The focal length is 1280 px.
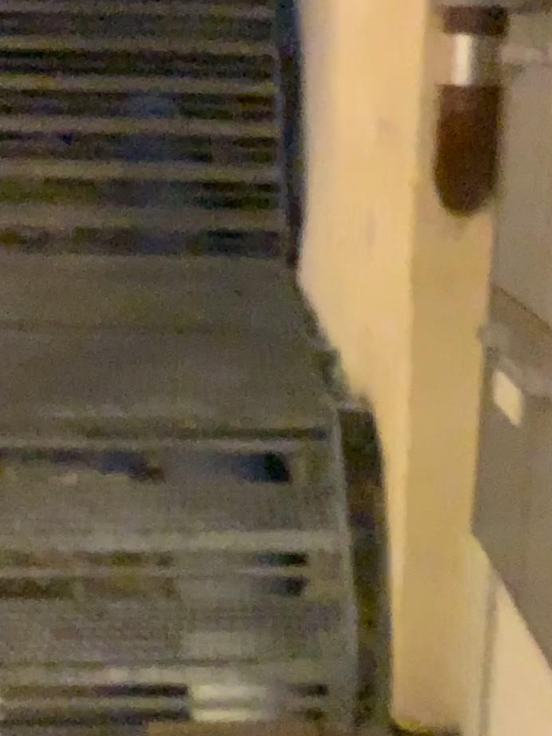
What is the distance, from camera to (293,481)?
2.99 metres

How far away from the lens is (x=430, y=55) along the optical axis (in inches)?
86.5

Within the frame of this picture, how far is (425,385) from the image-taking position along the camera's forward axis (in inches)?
93.5

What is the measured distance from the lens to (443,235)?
7.33 ft

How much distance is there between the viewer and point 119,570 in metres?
2.70

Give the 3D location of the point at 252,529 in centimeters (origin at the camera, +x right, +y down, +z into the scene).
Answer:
(-5, 36, 282)

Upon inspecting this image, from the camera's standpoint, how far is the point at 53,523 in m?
2.82

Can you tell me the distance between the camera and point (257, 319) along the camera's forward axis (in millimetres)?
4191

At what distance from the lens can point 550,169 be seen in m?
1.65

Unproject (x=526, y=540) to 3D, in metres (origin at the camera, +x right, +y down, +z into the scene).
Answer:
(0.34, 0.23, 1.72)

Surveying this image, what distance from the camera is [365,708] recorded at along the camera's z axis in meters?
2.58
